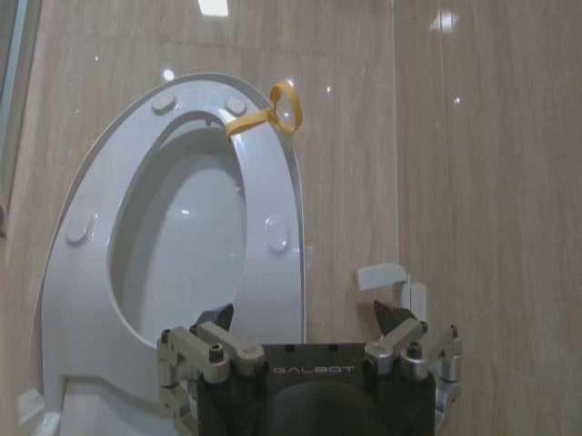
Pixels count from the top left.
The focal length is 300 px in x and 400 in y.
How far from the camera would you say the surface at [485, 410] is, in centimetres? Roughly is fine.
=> 44 cm
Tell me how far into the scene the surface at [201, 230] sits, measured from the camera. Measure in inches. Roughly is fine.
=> 21 in
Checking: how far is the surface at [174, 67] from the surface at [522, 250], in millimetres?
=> 884 mm
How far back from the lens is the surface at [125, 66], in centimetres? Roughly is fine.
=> 85 cm
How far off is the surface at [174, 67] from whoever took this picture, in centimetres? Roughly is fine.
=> 86 cm
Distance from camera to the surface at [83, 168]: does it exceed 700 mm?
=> No
